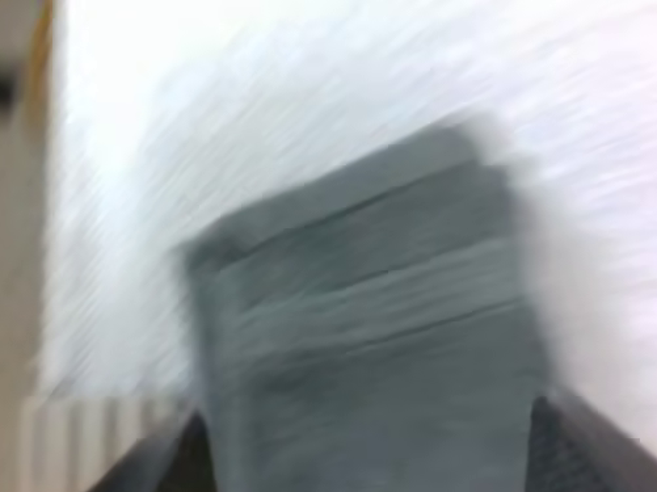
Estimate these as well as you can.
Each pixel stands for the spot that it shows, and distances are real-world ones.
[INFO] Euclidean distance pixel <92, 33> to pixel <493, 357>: 29.8cm.
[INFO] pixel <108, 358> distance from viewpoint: 41.7cm.
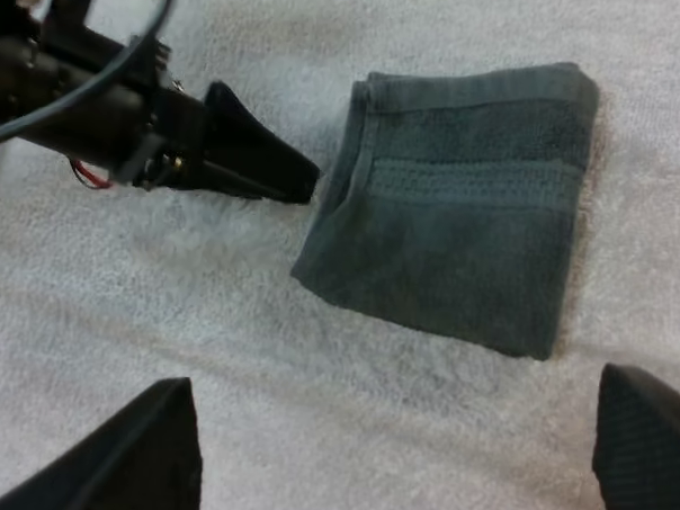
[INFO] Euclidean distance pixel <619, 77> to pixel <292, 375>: 24.4cm.
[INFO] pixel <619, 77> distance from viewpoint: 37.4cm.
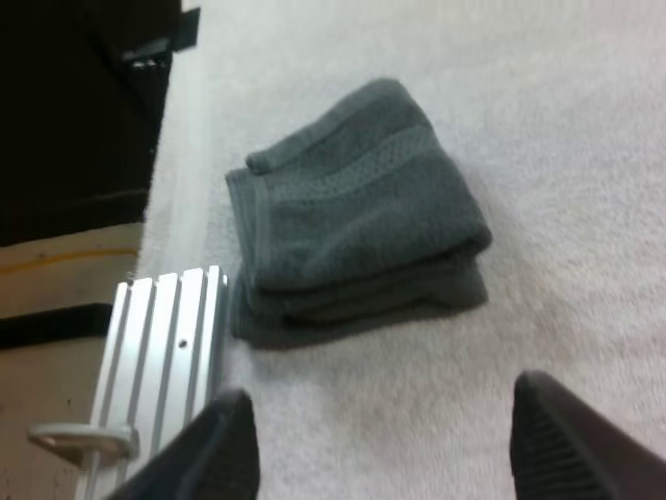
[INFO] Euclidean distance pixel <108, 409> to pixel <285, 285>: 14.4cm.
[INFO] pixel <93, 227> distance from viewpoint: 230.8cm.
